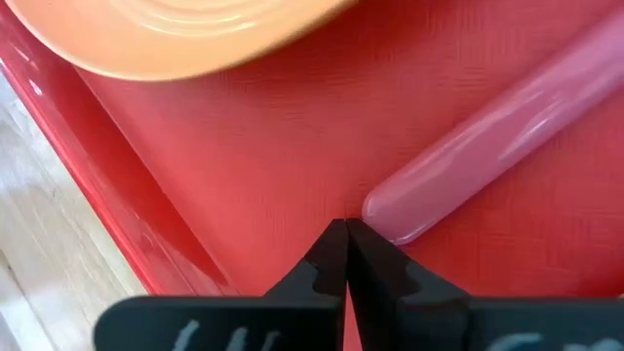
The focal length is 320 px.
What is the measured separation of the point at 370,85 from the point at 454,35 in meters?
0.027

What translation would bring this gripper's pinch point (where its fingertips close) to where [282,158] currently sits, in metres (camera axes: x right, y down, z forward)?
(-0.022, -0.026, 0.010)

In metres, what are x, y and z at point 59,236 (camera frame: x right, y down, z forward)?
(-0.156, 0.036, 0.193)

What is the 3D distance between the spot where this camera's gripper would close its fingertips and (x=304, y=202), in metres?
0.019

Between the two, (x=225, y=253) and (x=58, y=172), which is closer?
(x=225, y=253)

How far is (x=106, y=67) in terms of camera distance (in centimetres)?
10.4

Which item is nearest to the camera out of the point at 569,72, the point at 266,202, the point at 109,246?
the point at 569,72

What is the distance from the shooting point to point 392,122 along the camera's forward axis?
0.329 ft

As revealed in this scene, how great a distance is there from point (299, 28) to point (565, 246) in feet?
0.306

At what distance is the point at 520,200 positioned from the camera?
8.9 centimetres

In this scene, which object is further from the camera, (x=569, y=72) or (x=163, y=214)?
(x=163, y=214)

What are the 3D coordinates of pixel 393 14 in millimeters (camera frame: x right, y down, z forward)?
(25, -50, 95)

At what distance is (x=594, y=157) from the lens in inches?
3.21

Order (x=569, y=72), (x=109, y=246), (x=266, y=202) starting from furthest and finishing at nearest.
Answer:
(x=109, y=246)
(x=266, y=202)
(x=569, y=72)

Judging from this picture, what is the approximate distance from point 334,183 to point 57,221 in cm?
18.5

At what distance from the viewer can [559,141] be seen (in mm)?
84

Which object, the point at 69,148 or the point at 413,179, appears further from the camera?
the point at 69,148

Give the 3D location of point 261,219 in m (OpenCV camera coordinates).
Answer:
(-0.020, 0.017, 0.126)

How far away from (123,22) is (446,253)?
140 mm

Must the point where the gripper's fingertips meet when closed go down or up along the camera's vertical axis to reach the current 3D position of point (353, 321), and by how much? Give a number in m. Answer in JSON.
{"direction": "down", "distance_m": 0.033}

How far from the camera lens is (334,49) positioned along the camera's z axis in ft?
0.347

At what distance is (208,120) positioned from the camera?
0.130 meters

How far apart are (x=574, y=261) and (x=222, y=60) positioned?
0.374ft

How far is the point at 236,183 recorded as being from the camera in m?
0.129

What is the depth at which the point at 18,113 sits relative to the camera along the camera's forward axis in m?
0.195

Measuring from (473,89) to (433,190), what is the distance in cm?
3.1

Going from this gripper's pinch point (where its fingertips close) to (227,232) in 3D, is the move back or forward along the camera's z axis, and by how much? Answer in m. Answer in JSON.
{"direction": "forward", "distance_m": 0.024}
